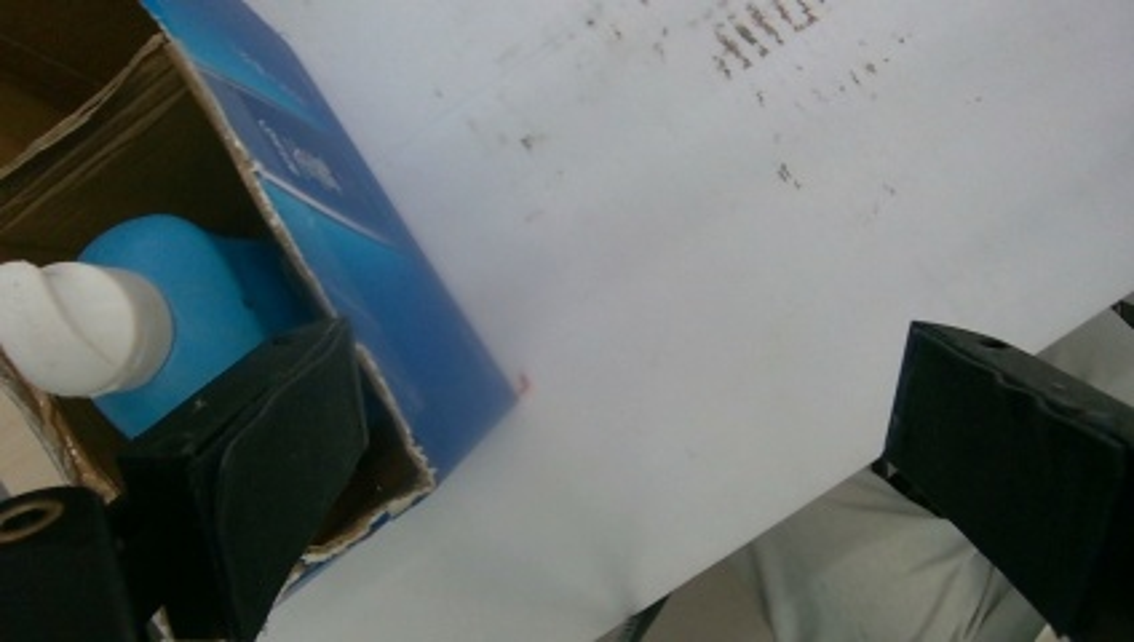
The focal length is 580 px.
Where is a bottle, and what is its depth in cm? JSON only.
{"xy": [132, 322], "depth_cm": 14.0}
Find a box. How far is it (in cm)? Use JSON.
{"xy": [209, 86], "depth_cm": 16.8}
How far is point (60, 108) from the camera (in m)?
0.27
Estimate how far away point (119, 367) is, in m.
0.14
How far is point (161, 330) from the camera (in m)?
0.15
